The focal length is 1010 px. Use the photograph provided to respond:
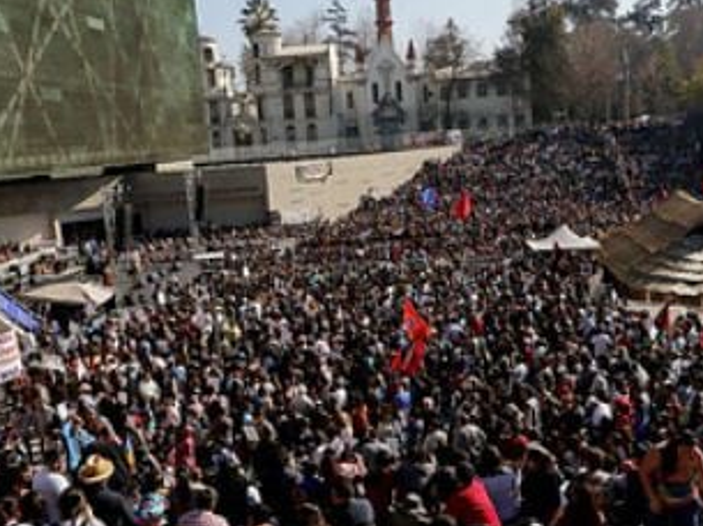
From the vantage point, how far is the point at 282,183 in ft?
192

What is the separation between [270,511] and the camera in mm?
8302

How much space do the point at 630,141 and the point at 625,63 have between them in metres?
20.2

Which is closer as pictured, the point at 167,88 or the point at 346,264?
the point at 346,264

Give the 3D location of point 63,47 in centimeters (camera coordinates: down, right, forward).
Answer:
(-934, -1257, 4358)

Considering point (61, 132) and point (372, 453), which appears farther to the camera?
point (61, 132)

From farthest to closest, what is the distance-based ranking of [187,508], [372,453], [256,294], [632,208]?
[632,208] > [256,294] > [372,453] > [187,508]

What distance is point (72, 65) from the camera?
4436 centimetres

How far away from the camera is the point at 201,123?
191 feet

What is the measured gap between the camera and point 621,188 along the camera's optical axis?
50.1 meters

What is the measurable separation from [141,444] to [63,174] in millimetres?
33825

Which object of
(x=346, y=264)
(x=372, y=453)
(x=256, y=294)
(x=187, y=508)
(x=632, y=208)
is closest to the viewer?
(x=187, y=508)

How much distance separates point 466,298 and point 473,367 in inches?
271

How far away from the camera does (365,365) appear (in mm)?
14966

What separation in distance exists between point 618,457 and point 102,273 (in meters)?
28.9

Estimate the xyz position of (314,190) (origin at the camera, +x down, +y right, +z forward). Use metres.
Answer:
(-4.16, -2.22, 58.73)

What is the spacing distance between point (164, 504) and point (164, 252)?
114ft

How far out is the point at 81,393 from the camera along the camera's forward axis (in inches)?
523

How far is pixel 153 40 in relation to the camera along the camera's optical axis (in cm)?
5314

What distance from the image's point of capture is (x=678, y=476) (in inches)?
302

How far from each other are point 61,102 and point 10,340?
103ft

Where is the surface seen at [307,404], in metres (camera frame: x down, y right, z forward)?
(1.69, -0.53, 11.89)

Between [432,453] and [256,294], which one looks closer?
[432,453]
